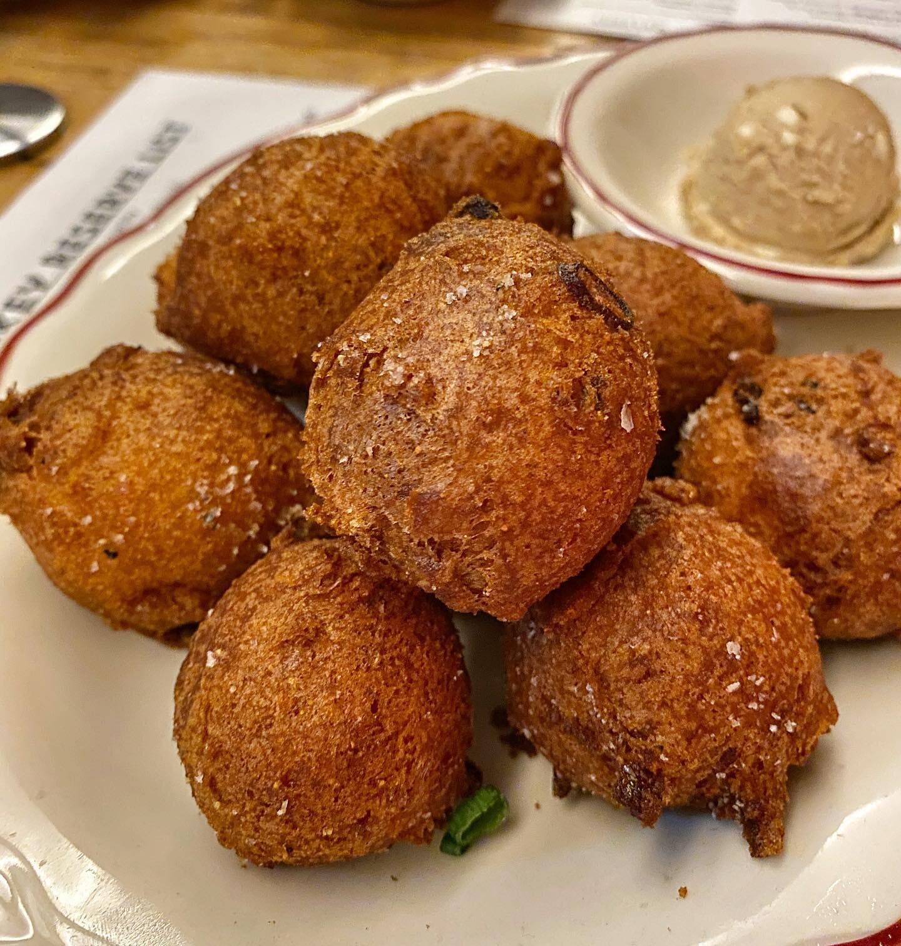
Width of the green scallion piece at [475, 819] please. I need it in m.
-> 0.006 metres
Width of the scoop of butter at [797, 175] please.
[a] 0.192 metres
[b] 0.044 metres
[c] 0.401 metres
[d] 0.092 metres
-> b
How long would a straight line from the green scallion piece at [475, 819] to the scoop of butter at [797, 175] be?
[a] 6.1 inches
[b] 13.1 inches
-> a
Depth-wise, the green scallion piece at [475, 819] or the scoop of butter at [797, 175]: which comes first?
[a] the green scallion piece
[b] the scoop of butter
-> a
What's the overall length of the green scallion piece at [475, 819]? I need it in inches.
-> 0.5 inches
